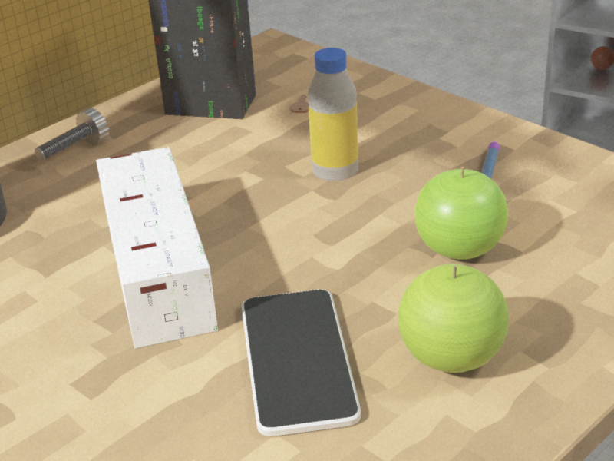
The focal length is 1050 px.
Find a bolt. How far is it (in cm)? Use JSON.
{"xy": [84, 131], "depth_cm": 110.2}
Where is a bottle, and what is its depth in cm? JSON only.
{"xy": [333, 117], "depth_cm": 99.5}
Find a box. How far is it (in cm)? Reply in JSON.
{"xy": [156, 248], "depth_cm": 83.9}
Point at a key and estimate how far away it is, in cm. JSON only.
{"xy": [300, 105], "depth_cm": 116.6}
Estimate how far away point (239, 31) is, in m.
1.110
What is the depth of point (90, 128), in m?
1.106
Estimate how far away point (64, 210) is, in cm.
101.5
